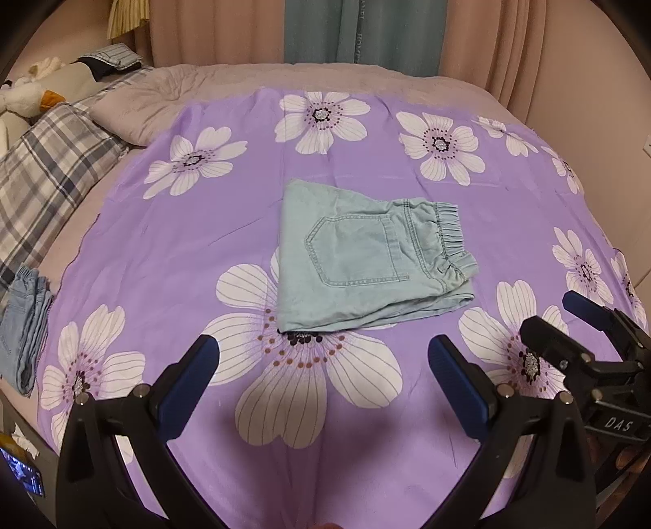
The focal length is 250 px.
[request] Where in the image do you see the bed, and how far from the camera (in cm)? If something is missing from the image, reply 'null'.
[reply] (252, 77), 77.0 centimeters
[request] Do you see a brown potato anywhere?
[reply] no
[request] Estimate how far from the lens the purple flowered sheet at pixel (204, 252) is. Use a full sentence. If something is missing from the image, reply 'null'.
[reply] From the lens, the purple flowered sheet at pixel (204, 252) is about 31.2 centimeters away.
